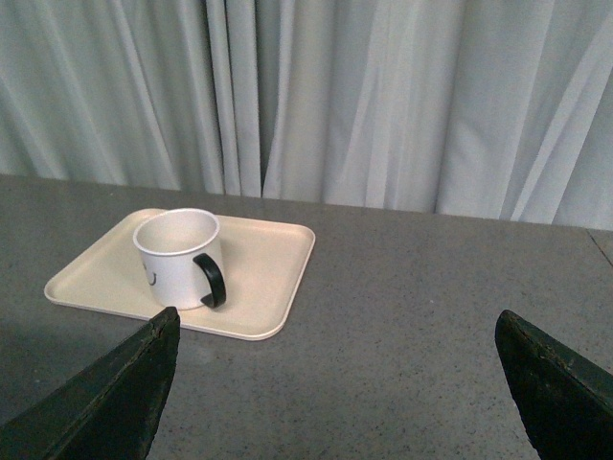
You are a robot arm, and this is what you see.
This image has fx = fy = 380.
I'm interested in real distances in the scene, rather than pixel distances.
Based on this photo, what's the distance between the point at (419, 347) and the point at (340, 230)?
Roughly 0.242 meters.
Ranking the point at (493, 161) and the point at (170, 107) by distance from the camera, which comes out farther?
The point at (170, 107) is further.
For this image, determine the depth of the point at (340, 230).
Roughly 0.591 meters from the viewpoint.
